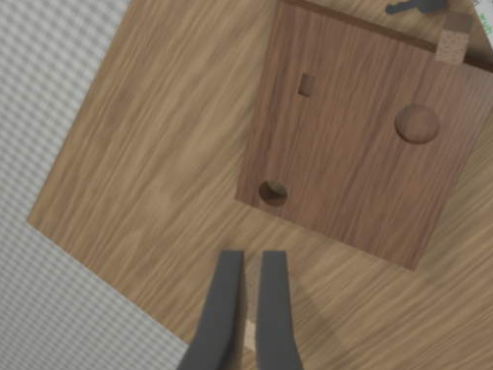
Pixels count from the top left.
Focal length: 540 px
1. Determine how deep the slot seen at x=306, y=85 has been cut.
4 millimeters
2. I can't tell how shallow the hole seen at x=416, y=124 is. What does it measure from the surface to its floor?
7 millimeters
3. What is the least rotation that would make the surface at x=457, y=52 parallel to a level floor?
0 deg
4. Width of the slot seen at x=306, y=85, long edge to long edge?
10 millimeters
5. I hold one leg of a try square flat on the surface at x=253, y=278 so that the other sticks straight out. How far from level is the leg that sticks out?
0 deg
